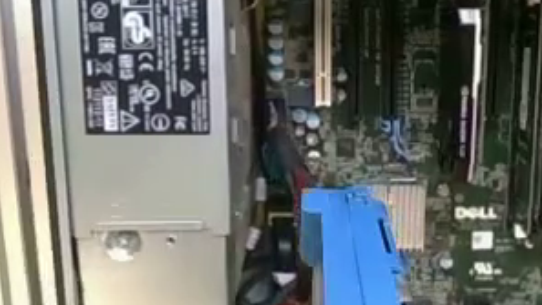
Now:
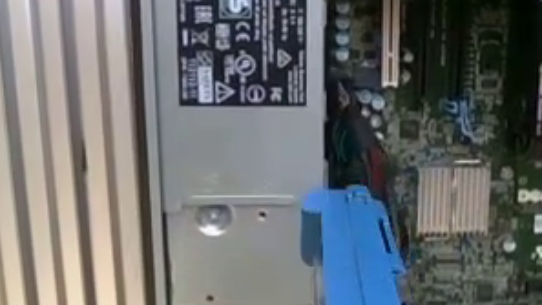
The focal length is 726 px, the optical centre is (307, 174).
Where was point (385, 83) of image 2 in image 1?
[319, 102]
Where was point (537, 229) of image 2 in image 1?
[474, 245]
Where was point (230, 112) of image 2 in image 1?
[136, 140]
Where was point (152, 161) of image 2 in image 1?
[60, 188]
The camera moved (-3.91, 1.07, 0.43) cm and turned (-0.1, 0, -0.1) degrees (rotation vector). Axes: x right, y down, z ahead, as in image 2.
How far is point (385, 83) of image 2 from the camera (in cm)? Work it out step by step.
In image 1: (319, 102)
Lens distortion: small
Corrected for the turn = (319, 102) rotated by (0.1, 0, 0.1) degrees = (319, 101)
Shift in x = 319 - 385 = -66 px
Pixels from centre = 319 - 307 = 12 px
Depth = (focal length · move right - pixels from centre · move ahead) / shift = (726 · (-3.91) - 12 · 0.43) / (-66) = (-2838.66 - 5.16) / (-66) = -2843.82 / (-66) = 43.1 cm
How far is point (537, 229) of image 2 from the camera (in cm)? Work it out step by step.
In image 1: (474, 245)
Lens distortion: small
Corrected for the turn = (474, 245) rotated by (0.1, 0, 0.1) degrees = (474, 244)
Shift in x = 474 - 537 = -63 px
Pixels from centre = 474 - 307 = 167 px
Depth = (focal length · move right - pixels from centre · move ahead) / shift = (726 · (-3.91) - 167 · 0.43) / (-63) = (-2838.66 - 71.81) / (-63) = -2910.47 / (-63) = 46.2 cm
